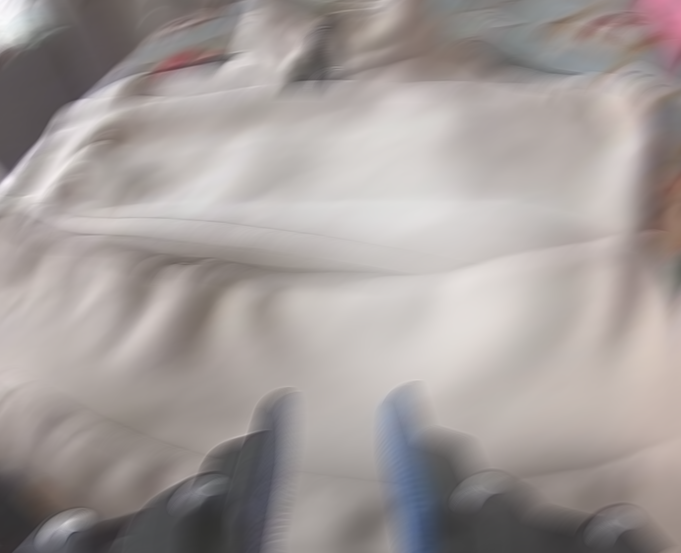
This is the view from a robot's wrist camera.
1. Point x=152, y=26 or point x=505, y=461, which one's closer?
Point x=505, y=461
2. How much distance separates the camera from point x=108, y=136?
12.3 in
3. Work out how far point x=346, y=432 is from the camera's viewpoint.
6.2 in
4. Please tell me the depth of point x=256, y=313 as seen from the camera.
7.5 in
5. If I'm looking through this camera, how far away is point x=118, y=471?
5.3 in
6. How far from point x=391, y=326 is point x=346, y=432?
1.9 in
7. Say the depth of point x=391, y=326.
7.1 in
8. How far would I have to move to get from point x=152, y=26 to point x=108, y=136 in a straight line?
54.7 in
